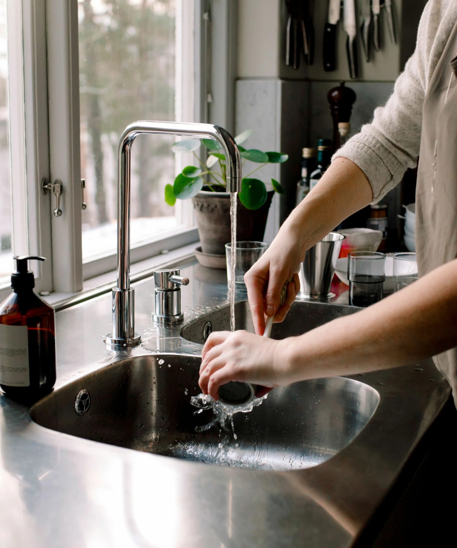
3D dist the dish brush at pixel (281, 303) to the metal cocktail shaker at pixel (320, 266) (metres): 0.4
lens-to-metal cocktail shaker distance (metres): 1.9
